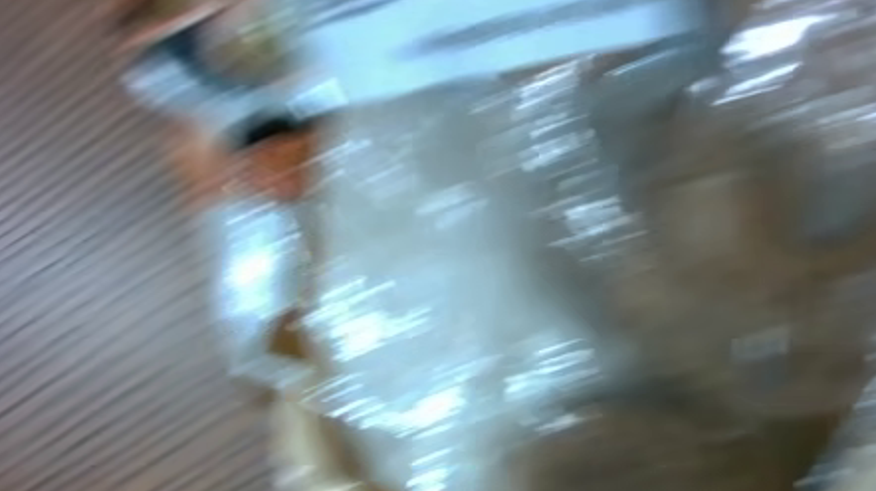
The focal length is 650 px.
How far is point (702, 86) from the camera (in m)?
0.099
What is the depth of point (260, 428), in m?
0.126
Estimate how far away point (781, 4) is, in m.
0.095
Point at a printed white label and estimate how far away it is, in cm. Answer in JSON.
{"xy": [421, 24], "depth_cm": 9.8}
